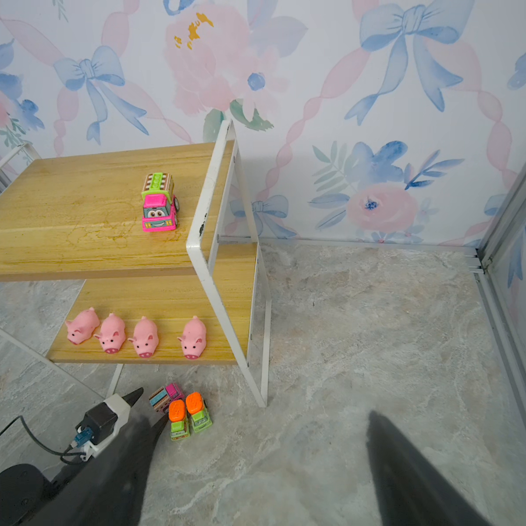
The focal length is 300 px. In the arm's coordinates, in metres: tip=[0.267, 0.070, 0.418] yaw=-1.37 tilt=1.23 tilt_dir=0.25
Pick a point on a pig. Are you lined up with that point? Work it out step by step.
Pig: at (146, 333)
Where the gripper would land, going straight down: below the picture
Error right in the picture ≈ -0.175 m
Error up in the picture ≈ 0.175 m
Picture right, in the arm's axes = (cos(yaw), sin(yaw)) = (cos(-1.37), sin(-1.37)) = (0.199, -0.980)
Picture up, in the arm's axes = (-sin(yaw), cos(yaw)) = (0.980, 0.199)
Move = error right * picture right + error up * picture up = -0.175 * (0.199, -0.980) + 0.175 * (0.980, 0.199) = (0.137, 0.206) m
New position = tip + move = (0.267, 0.070) + (0.137, 0.206) = (0.404, 0.276) m
Length of the move = sqrt(0.137^2 + 0.206^2) = 0.247 m
Lined up (within 0.02 m)? 0.247 >= 0.02, so no
